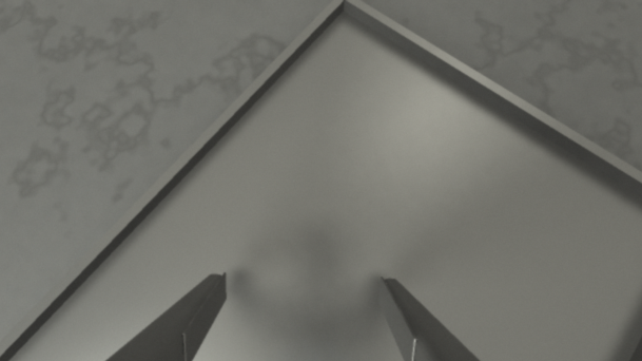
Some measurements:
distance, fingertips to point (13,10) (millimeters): 265
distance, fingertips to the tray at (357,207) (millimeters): 48
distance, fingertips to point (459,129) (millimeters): 117
